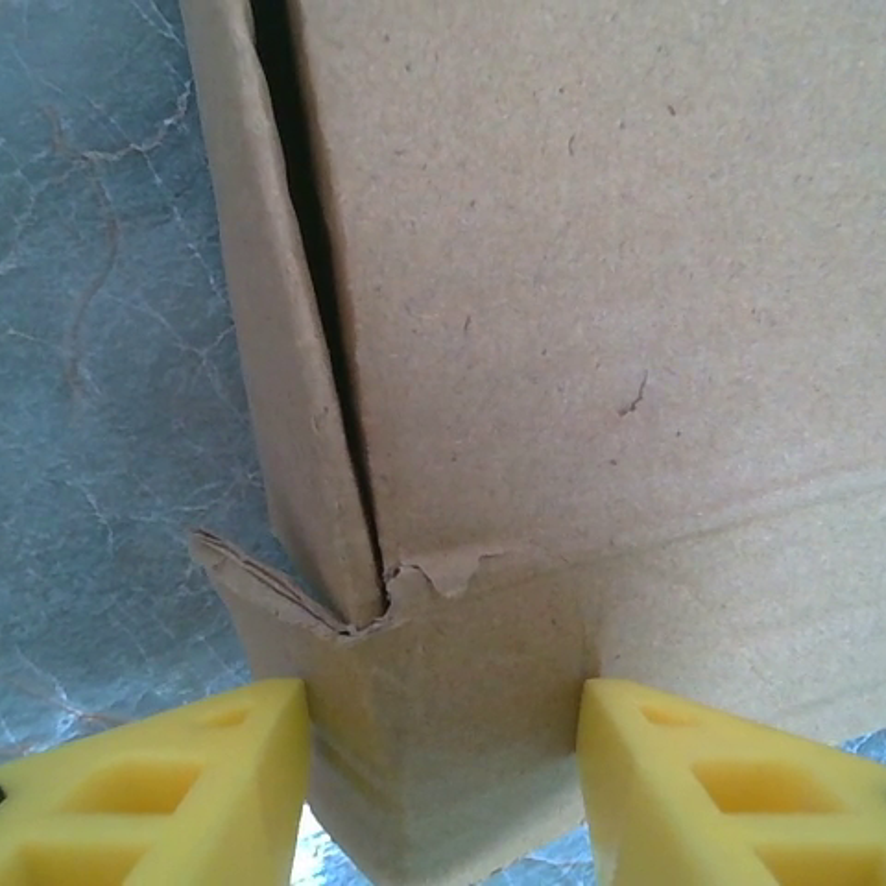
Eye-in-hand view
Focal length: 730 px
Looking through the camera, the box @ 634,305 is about 8.3 cm away.
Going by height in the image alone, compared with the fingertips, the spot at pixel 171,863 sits lower.
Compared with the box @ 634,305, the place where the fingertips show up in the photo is lower.
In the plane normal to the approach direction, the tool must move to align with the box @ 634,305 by 2.1 cm right and 5.0 cm up.
